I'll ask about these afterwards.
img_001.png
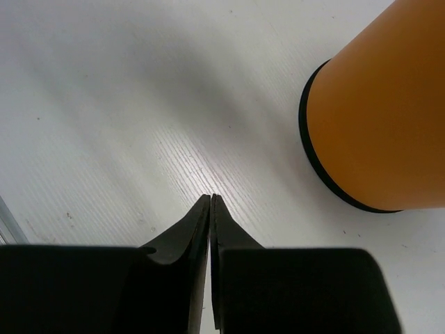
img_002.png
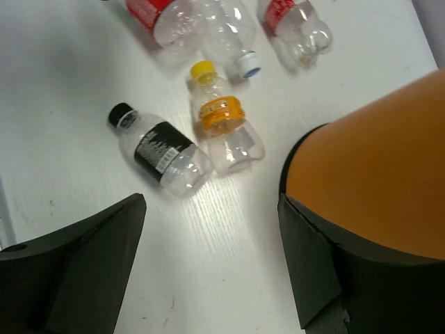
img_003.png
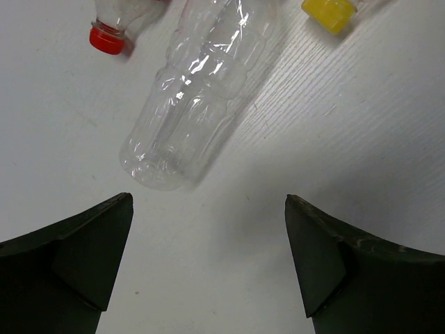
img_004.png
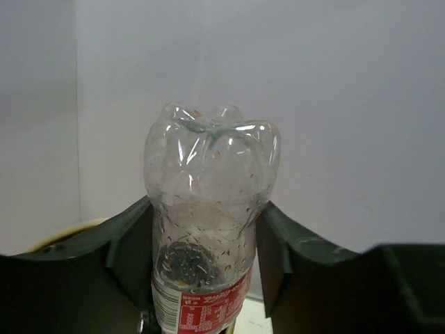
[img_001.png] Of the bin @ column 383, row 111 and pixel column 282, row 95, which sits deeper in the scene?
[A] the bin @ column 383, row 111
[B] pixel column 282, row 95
B
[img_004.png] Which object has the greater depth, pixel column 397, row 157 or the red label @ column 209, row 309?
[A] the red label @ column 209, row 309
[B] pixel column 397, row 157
B
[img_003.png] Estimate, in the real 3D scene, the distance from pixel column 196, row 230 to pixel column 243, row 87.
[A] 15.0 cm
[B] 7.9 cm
A
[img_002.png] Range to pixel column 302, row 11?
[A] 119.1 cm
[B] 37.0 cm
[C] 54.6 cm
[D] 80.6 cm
B
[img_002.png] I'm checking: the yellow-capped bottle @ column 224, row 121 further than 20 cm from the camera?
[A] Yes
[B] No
A
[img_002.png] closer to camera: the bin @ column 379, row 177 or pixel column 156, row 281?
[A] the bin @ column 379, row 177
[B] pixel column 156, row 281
A
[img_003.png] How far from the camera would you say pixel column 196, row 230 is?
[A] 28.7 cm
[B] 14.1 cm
A
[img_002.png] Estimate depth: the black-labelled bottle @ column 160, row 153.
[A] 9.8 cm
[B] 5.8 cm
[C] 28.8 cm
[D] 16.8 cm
C
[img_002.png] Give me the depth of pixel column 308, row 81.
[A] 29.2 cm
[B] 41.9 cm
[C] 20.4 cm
B
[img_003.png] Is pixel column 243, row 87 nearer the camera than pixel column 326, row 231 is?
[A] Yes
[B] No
B
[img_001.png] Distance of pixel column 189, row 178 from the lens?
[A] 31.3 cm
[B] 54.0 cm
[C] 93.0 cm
A
